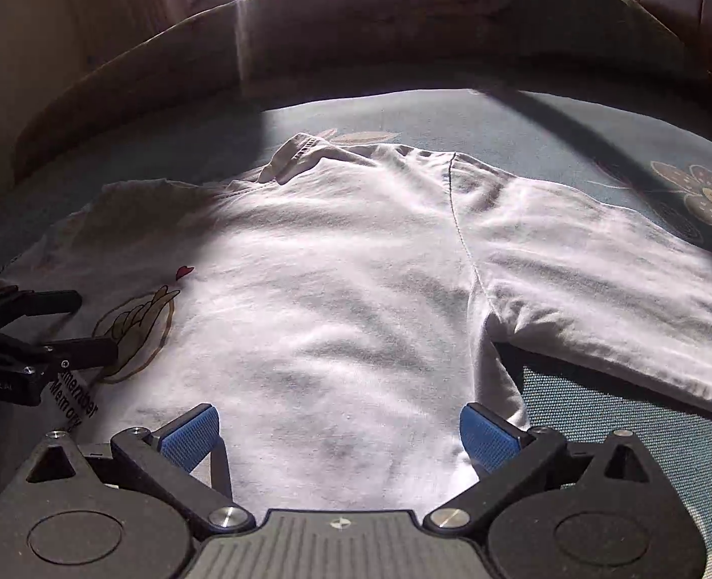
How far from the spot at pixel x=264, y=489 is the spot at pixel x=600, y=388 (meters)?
0.151 meters
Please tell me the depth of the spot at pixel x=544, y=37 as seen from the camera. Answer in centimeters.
51.2 centimeters
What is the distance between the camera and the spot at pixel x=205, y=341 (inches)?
7.6 inches
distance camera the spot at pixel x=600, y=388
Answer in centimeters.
13.8 centimeters
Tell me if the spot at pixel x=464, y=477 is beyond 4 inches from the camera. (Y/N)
Y
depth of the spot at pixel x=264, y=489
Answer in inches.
5.1 inches
